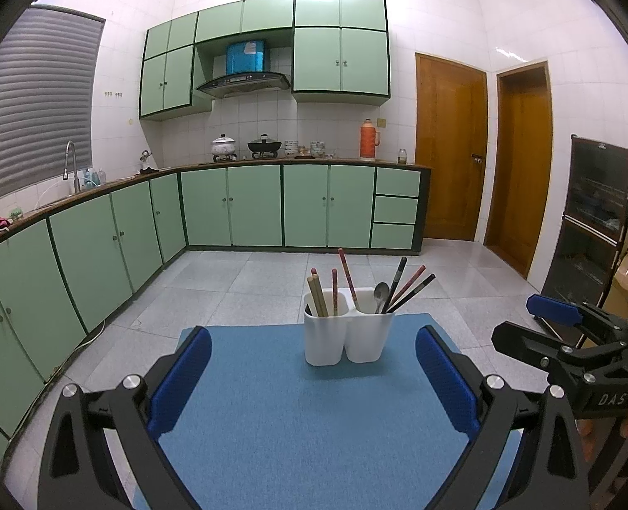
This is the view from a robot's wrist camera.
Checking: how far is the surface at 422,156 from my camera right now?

The depth is 2.282 meters.

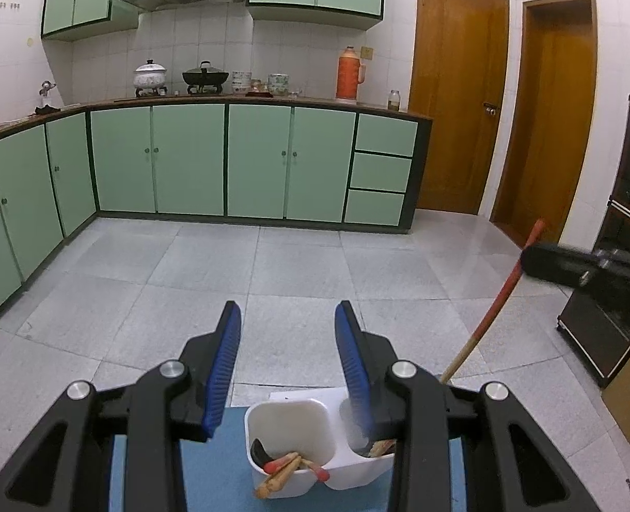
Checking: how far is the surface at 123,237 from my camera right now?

The depth is 1.635 meters.

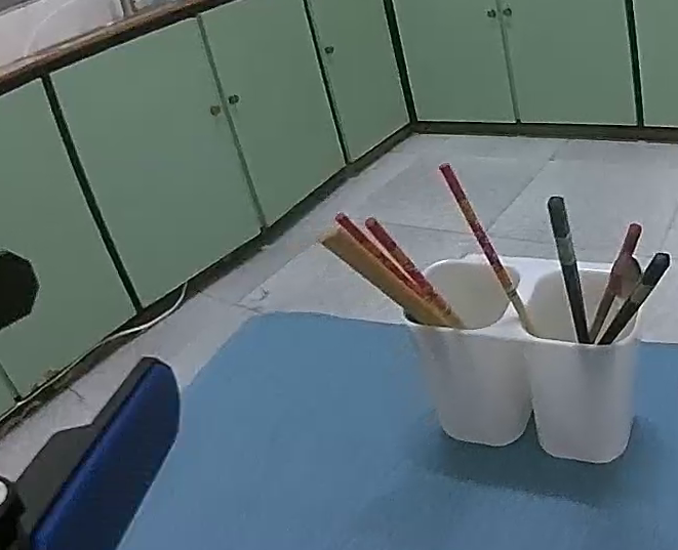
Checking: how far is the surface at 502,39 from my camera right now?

The depth is 2.022 meters.

